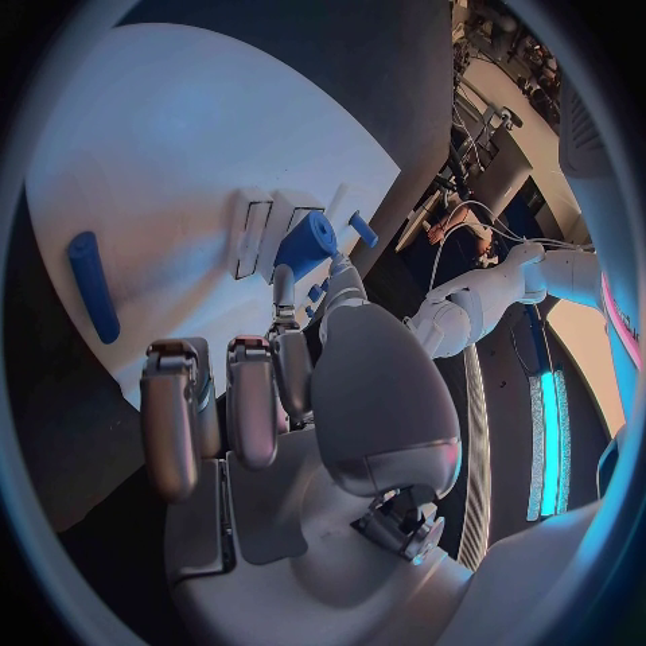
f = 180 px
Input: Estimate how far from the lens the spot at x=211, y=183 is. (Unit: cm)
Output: roughly 7.7 cm
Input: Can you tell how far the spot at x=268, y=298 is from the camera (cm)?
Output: roughly 21.9 cm
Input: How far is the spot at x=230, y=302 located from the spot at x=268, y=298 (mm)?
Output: roughly 61 mm
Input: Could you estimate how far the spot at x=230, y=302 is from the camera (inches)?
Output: roughly 6.4 in
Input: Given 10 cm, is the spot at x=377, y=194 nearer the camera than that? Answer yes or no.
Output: no
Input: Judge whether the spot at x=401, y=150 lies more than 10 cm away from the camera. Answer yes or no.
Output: yes
